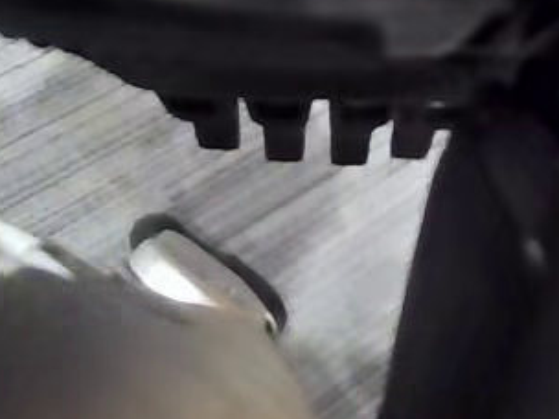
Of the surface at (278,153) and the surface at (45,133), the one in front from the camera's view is the surface at (278,153).
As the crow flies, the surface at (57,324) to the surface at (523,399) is 0.069 m.
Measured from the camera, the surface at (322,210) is 0.664 m away.
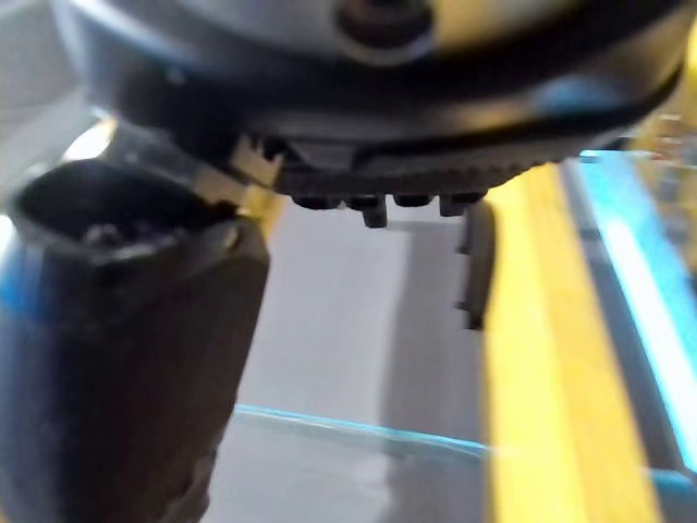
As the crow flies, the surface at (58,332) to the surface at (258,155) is 0.041 m.
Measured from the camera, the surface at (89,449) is 0.052 m away.
